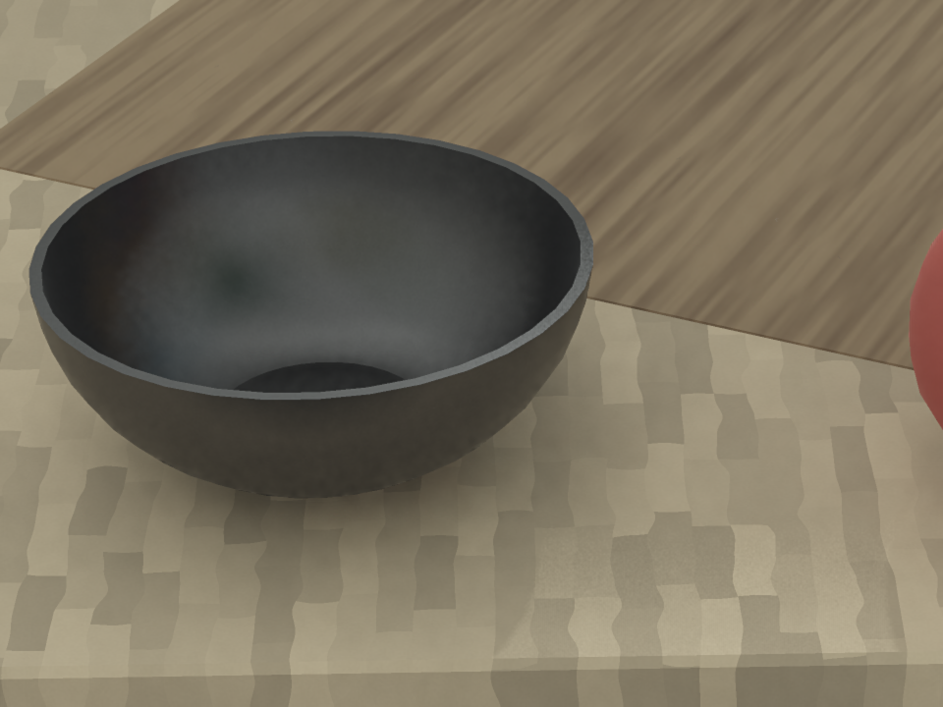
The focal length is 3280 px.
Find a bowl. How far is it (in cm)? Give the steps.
Position in the image: (313, 305)
Edges: (37, 314), (581, 314)
Apparent span = 581 − 37 = 544 px
Actual span ≈ 12.7 cm
Depth = focal length × actual span ÷ apparent span = 3280 × 12.7 ÷ 544 = 76.6 cm
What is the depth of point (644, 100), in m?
0.97
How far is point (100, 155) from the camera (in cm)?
94.5
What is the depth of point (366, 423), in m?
0.73
